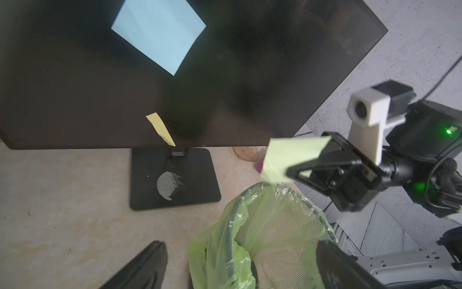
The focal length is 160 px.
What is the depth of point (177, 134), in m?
0.343
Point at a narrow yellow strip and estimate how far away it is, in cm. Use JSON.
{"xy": [160, 128], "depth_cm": 31.4}
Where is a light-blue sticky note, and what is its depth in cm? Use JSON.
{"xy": [159, 35], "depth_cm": 20.1}
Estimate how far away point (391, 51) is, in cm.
54.4
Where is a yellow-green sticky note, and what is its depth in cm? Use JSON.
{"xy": [290, 158], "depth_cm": 20.8}
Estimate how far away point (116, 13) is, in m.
0.171
